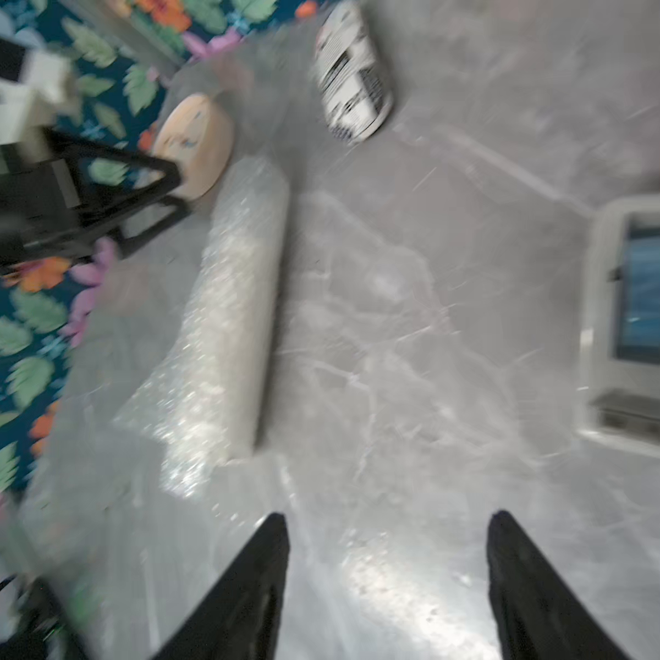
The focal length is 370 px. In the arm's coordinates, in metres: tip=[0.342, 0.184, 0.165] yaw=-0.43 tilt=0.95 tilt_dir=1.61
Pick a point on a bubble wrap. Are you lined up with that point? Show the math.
Bubble wrap: pixel (196, 404)
Where the gripper would land, going straight down: (517, 497)
Gap right in the image ≈ -0.224 m
Gap up in the image ≈ 0.057 m
Image right, in the arm's axes = (cos(yaw), sin(yaw)) = (cos(-0.43), sin(-0.43)) = (0.909, -0.417)
Image up, in the arm's axes = (-sin(yaw), cos(yaw)) = (0.417, 0.909)
Move = gap right × image right + gap up × image up = -0.224 × (0.909, -0.417) + 0.057 × (0.417, 0.909) = (-0.180, 0.145) m
Goal = tip + move = (0.342, 0.184) + (-0.180, 0.145) = (0.162, 0.329) m
Length of the move = √((-0.180)² + 0.145²) = 0.231 m
Lined up (within 0.02 m)? 0.231 ≥ 0.02, so no
